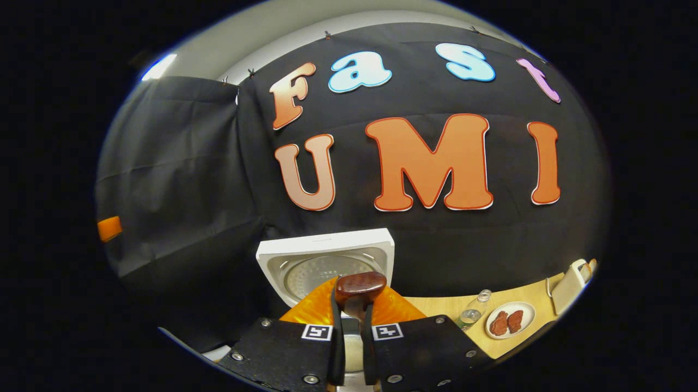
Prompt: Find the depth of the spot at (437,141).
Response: 0.409 m

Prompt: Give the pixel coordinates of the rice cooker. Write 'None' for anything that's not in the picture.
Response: (327,261)

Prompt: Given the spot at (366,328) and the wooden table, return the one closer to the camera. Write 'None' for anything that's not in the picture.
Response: The spot at (366,328)

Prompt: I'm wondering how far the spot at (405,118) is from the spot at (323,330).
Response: 0.519 m

